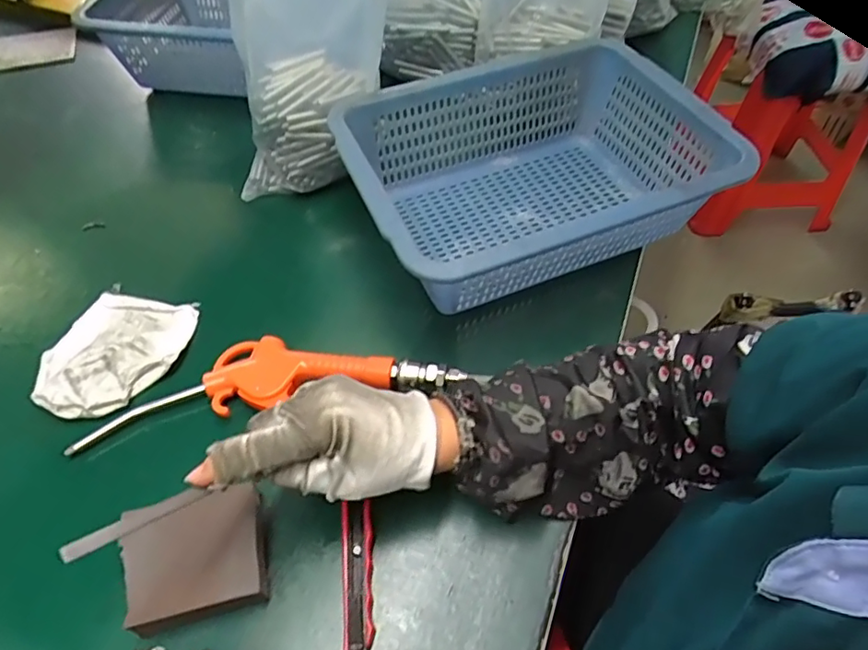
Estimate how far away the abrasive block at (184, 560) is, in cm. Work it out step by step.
Endpoints: (124, 581), (265, 537)
True size: about 8.7 cm
Apparent size = sqrt((265 - 124)^2 + (581 - 537)^2) = 148 px
Focal length: about 560 px
Distance from the camera = focal length * true size / apparent size = 560 * 8.7 / 148 = 32.9 cm
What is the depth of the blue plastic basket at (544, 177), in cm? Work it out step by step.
Endpoints: (375, 226), (711, 106)
True size: about 31.9 cm
Apparent size = sqrt((711 - 375)^2 + (226 - 106)^2) = 357 px
Distance from the camera = focal length * true size / apparent size = 560 * 31.9 / 357 = 50.0 cm
